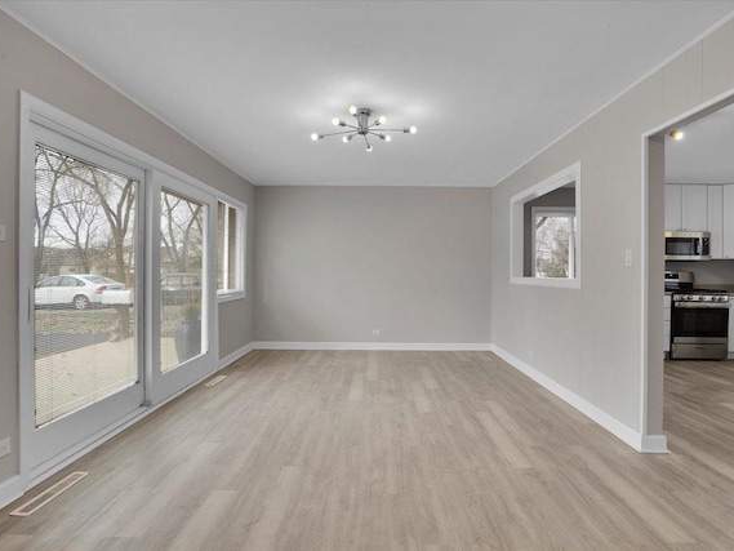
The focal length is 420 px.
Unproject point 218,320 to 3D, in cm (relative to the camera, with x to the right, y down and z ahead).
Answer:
(-183, 56, 523)

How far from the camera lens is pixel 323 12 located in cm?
220

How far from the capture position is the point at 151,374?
145 inches

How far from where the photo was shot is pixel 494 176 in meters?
5.87

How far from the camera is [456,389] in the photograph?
440 centimetres

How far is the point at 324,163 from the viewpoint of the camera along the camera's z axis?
5321mm

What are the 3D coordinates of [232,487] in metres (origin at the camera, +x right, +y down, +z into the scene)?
(-0.76, 1.19, 2.39)

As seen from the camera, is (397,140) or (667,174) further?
(667,174)

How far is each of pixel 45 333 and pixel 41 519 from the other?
105 centimetres

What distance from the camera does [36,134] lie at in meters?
2.47

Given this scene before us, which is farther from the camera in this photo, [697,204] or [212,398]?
[697,204]

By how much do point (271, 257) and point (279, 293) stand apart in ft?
1.91

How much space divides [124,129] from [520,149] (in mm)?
3782

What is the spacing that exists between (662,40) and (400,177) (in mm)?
3848

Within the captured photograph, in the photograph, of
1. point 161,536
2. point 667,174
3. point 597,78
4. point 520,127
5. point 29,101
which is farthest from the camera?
point 667,174

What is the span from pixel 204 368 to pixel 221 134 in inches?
101

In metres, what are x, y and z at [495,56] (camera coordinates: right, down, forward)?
(0.81, -1.37, 2.61)

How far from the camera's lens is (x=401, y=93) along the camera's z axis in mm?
3219

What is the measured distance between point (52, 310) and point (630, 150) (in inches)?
160

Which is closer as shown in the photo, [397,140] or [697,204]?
[397,140]

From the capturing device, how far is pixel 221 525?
202 cm

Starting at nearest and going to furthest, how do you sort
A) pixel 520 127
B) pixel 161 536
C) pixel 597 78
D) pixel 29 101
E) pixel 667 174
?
pixel 161 536 → pixel 29 101 → pixel 597 78 → pixel 520 127 → pixel 667 174

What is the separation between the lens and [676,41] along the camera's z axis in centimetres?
243
